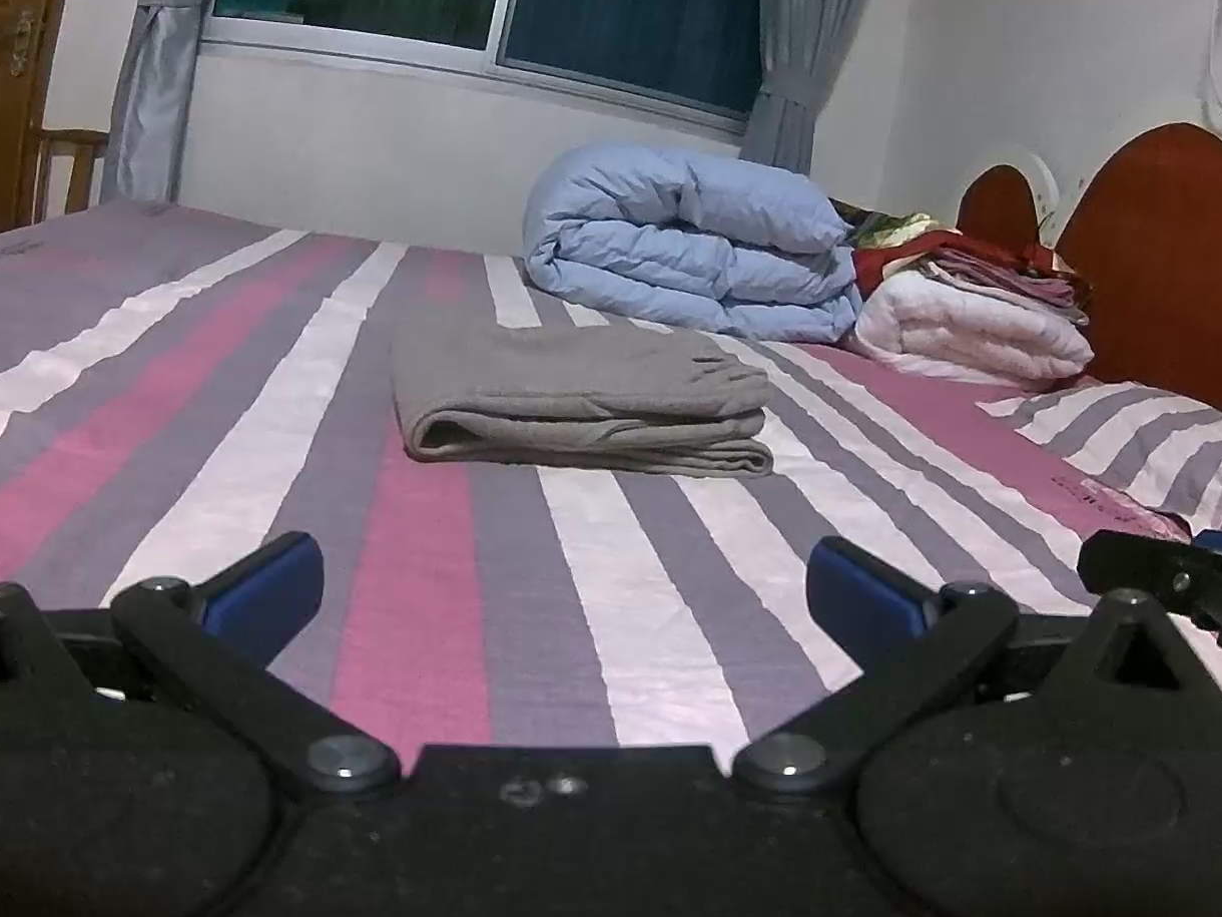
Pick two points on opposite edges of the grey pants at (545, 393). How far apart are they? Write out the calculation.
Physical span ≈ 28.5 cm
Endpoints: (393, 385), (762, 405)
Span in the image = √((762 - 393)² + (405 - 385)²) = 370 px
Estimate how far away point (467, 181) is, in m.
1.92
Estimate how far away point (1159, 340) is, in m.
1.04
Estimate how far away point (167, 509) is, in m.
0.33
